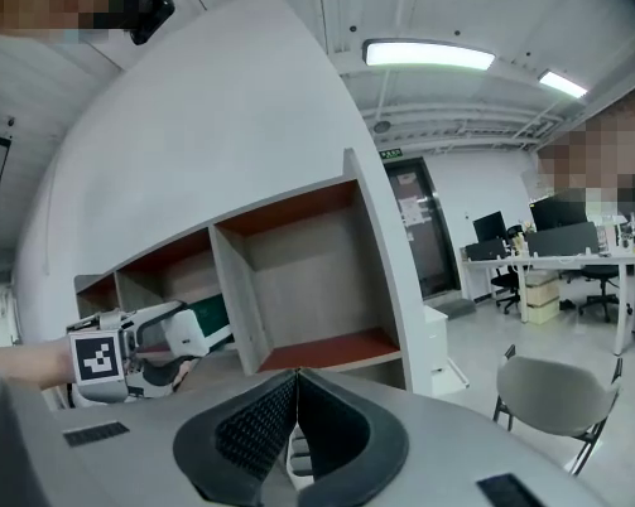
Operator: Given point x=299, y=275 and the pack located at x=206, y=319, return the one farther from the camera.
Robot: point x=299, y=275
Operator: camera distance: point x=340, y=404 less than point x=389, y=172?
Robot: yep
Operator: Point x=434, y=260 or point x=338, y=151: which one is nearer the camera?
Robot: point x=338, y=151
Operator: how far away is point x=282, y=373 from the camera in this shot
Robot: 4 inches
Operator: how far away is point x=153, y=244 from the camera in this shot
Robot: 17 inches
